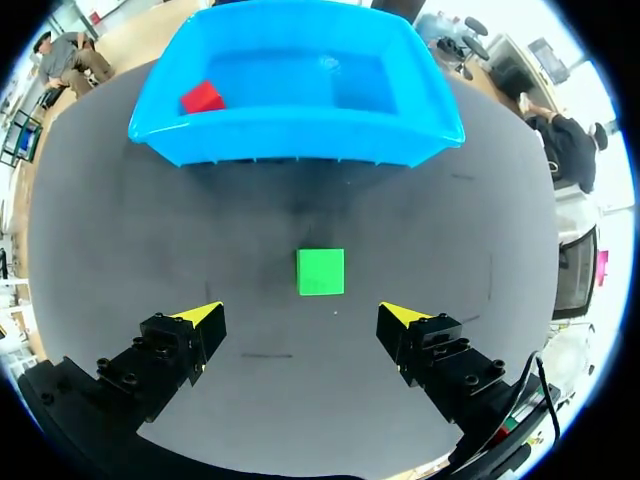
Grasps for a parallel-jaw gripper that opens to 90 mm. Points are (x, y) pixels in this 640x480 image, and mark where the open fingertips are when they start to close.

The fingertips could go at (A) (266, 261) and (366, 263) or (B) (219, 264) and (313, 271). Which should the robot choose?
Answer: A

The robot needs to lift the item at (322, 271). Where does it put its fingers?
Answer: [[283, 269], [350, 269]]

